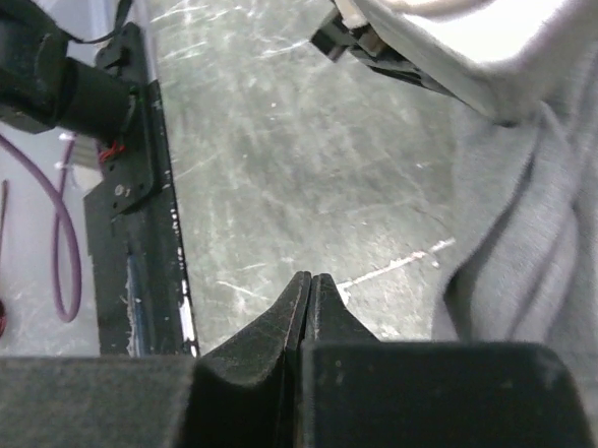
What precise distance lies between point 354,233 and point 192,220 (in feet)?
0.504

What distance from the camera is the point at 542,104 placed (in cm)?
20.1

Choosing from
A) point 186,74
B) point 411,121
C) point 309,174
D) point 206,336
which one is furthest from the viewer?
point 186,74

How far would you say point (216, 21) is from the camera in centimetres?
39.8

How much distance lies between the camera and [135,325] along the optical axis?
0.381 meters

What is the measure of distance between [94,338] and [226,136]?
0.735 ft

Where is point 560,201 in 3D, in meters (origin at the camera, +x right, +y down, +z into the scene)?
(0.111, -0.010, 0.179)

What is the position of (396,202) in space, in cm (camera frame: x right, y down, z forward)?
(5.8, -1.3, 26.1)

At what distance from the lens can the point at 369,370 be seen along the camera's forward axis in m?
0.032

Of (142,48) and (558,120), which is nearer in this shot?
(558,120)

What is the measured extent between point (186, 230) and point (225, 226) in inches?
1.78

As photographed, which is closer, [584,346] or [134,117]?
[584,346]

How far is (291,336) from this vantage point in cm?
8.9

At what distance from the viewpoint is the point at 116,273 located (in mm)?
410

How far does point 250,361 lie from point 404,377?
0.049 meters

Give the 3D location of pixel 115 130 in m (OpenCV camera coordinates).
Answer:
(-0.169, -0.086, 0.420)

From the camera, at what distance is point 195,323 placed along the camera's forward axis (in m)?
0.346

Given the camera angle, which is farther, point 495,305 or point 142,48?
point 142,48

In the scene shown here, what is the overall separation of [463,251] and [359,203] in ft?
0.301

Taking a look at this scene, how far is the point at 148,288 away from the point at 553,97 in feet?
1.077

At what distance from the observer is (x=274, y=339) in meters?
0.088

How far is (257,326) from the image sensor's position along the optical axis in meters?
0.097

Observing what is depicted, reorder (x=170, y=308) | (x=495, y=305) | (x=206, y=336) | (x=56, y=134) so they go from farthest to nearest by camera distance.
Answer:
(x=56, y=134) > (x=170, y=308) > (x=206, y=336) > (x=495, y=305)
